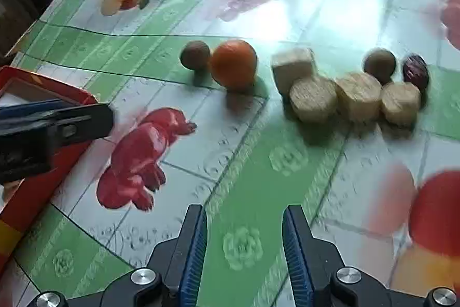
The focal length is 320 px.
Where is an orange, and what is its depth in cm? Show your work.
Location: (232, 64)
Edge pixels: (228, 90), (237, 39)
Span in pixels = sqrt((237 - 228)**2 + (90 - 39)**2) = 52 px
Actual span ~ 3.6 cm
Distance from the camera = focal length * actual span / span in pixels = 320 * 3.6 / 52 = 22.2 cm
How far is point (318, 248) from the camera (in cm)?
9.1
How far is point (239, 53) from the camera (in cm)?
21.1
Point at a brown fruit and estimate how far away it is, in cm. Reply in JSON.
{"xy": [379, 62], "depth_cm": 18.6}
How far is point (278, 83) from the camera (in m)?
0.203
